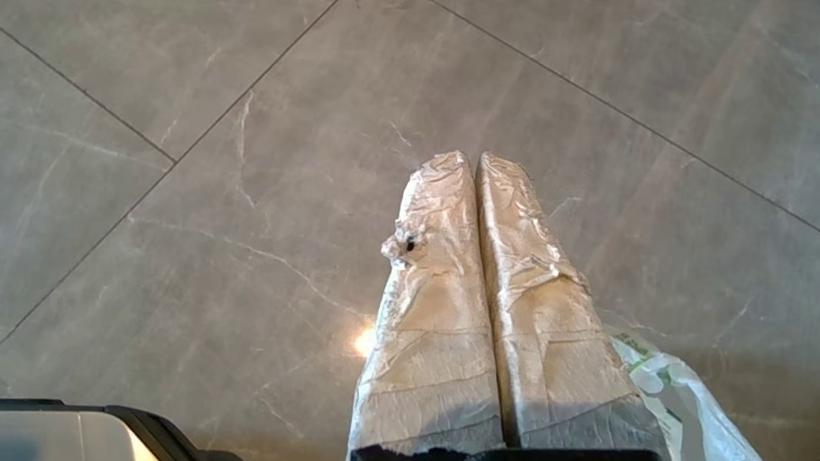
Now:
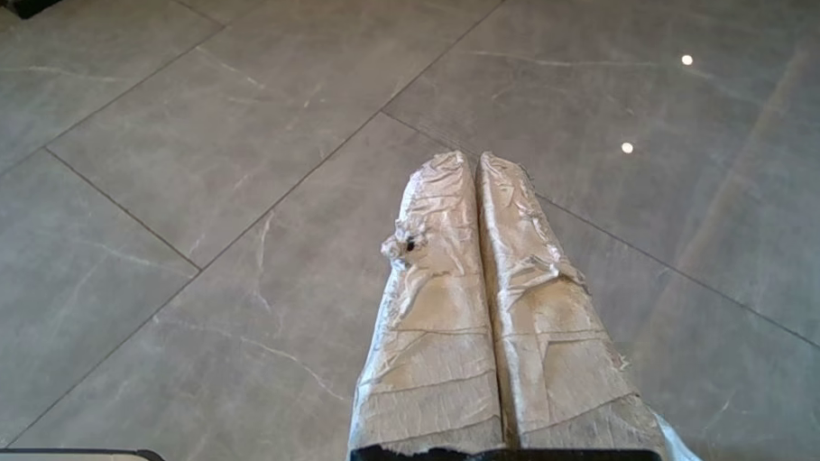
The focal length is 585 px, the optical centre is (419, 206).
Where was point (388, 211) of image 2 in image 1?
[383, 94]
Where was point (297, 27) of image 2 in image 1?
out of view
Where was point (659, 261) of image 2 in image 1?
[686, 151]
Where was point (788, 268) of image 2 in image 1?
out of view
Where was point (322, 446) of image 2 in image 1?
[316, 353]
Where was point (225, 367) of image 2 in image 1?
[209, 271]
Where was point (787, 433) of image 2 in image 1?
[804, 340]
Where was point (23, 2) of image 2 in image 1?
out of view
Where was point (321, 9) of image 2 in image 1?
out of view
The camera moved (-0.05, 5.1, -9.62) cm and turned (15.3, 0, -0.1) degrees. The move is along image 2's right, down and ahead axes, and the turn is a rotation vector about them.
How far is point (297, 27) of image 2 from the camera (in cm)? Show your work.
Same point in image 1: out of view, so can't triangulate
Depth ≈ 118.4 cm
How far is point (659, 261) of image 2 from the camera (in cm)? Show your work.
Same point in image 1: (686, 151)
Lens distortion: small
With the camera's turn undone = (686, 151) rotated by (-15.3, 0, 0.1) degrees = (689, 309)
Disparity in y = 309 - 261 = 48 px
Pixels from centre = 309 - 206 = 103 px
Depth = (focal length · move down - pixels from centre · move ahead) / disparity = (585 · 5.1 - 103 · (-9.62)) / 48 = (2983.5 - (-990.86)) / 48 = 3974.36 / 48 = 82.8 cm
